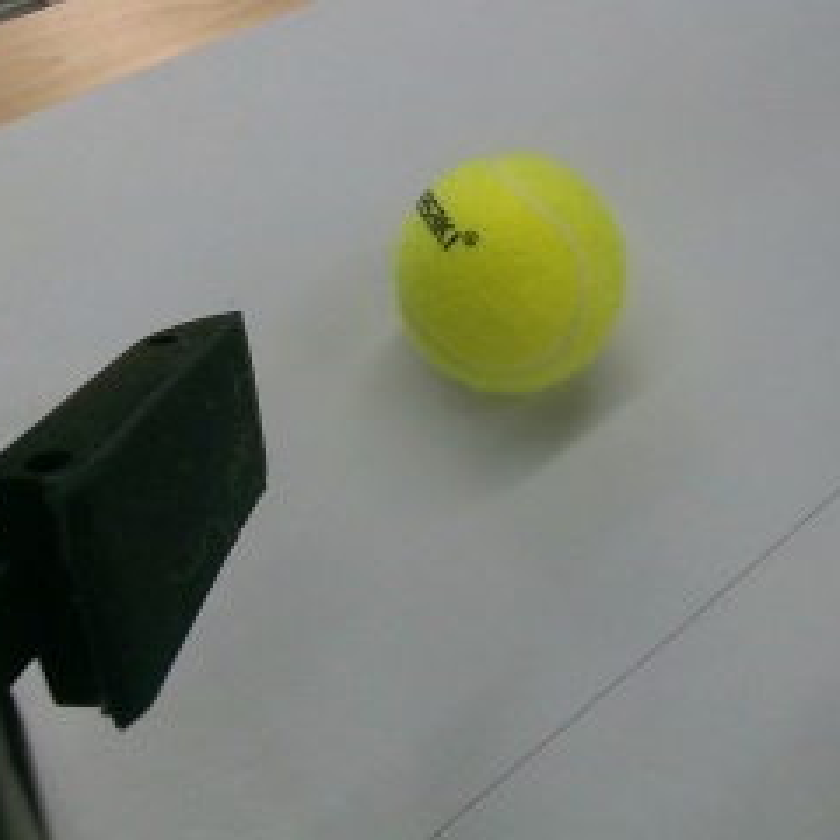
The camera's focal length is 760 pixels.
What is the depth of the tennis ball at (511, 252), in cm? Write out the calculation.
Real span ~ 6.2 cm
Edges: (511, 155), (511, 390)
Span in pixels = 390 - 155 = 235 px
Depth = focal length * real span / span in pixels = 760 * 6.2 / 235 = 20.1 cm
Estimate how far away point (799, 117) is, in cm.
30.9
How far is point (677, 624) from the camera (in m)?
0.203
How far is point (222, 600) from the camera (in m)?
0.200
